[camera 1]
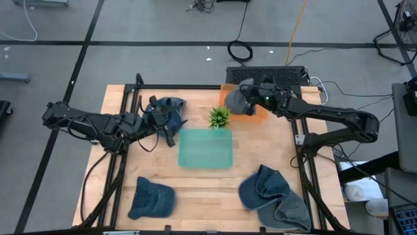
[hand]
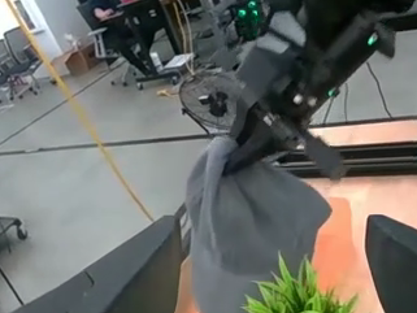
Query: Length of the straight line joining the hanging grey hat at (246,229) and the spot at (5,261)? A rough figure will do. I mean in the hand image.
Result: about 2.7 m
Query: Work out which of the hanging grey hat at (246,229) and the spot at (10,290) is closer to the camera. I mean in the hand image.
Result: the hanging grey hat at (246,229)
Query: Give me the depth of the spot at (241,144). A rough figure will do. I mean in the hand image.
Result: about 0.4 m
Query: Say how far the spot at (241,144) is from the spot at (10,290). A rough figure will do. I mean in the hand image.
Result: about 2.3 m
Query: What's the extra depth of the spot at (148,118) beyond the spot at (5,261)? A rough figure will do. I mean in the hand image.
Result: about 1.5 m
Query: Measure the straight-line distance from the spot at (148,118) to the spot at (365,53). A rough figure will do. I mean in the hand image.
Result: about 3.8 m
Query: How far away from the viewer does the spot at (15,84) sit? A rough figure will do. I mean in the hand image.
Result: about 6.1 m
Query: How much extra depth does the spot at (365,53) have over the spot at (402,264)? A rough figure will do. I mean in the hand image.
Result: about 0.3 m
